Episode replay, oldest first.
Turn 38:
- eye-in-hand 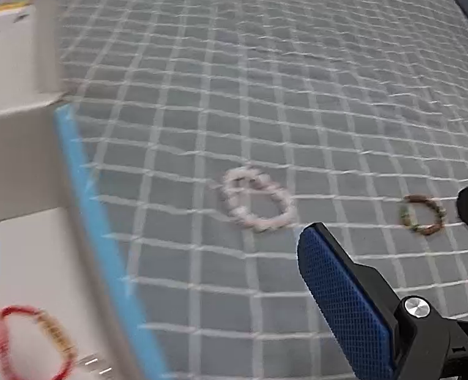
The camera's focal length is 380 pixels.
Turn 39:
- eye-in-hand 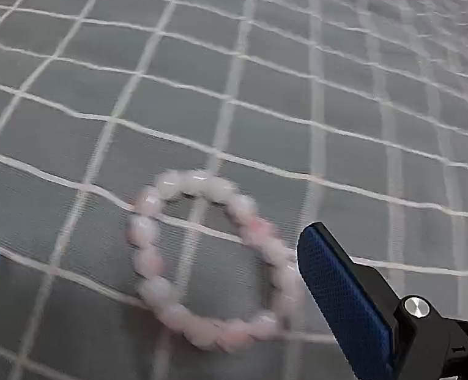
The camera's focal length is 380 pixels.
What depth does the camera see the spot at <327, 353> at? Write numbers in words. Six inches
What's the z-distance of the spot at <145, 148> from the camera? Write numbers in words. Six inches
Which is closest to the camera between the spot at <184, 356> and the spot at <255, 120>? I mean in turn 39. The spot at <184, 356>
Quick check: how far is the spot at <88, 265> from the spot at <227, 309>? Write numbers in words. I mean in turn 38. Five inches
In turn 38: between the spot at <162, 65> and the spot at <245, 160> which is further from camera The spot at <162, 65>
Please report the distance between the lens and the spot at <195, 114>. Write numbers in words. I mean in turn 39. Seven inches
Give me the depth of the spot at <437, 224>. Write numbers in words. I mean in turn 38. Fifteen inches
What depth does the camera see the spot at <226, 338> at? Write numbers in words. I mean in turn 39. Five inches
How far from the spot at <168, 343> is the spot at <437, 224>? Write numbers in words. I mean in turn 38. Twelve inches
